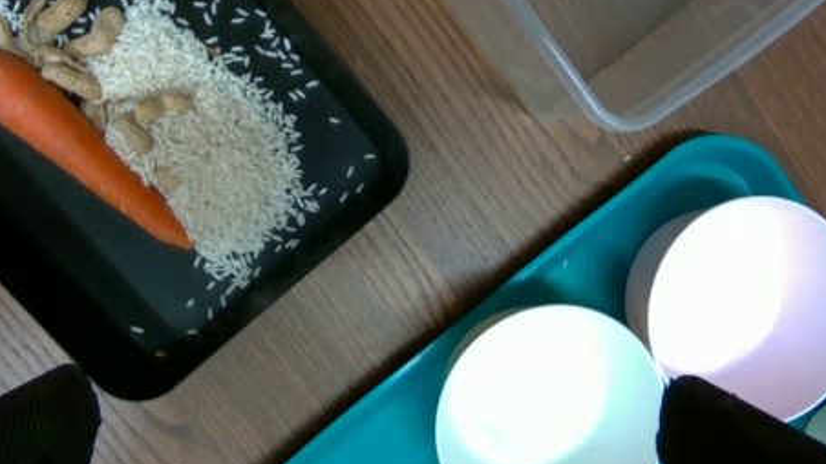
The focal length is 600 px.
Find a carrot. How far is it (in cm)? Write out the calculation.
Pixel: (22, 103)
Opposite edges: (64, 171), (99, 132)
Size in the image = sqrt((99 - 64)^2 + (171 - 132)^2) = 52 px
Real size ≈ 2.5 cm
Distance from the camera = focal length * real size / size in the image = 600 * 2.5 / 52 = 28.8 cm
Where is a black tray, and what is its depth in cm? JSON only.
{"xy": [92, 276], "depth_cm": 31.0}
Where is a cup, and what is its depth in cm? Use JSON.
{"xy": [746, 291], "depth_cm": 33.3}
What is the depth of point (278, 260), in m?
0.32
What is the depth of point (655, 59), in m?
0.31
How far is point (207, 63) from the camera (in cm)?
30.8
